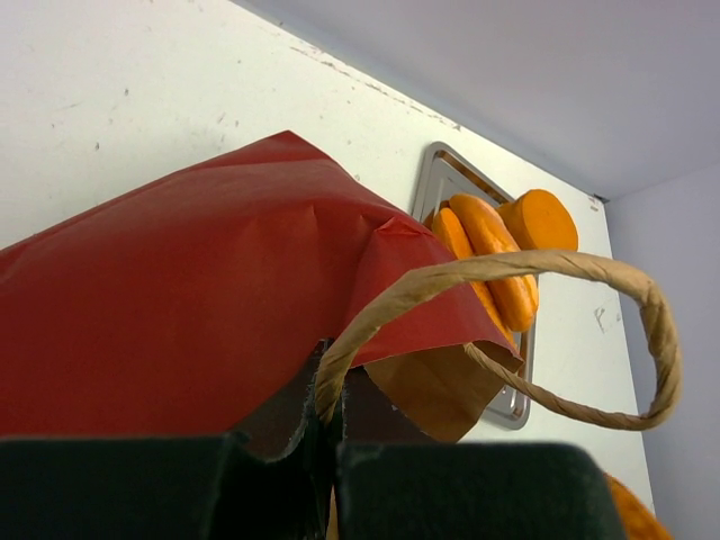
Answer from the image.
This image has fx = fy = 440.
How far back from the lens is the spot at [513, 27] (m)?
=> around 0.541 metres
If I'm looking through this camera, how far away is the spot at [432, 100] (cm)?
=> around 65.1 centimetres
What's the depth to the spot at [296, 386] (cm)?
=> around 10.4 centimetres
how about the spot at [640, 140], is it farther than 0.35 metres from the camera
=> yes
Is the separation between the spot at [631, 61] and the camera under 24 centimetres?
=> no
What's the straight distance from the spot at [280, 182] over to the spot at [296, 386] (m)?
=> around 0.113 metres
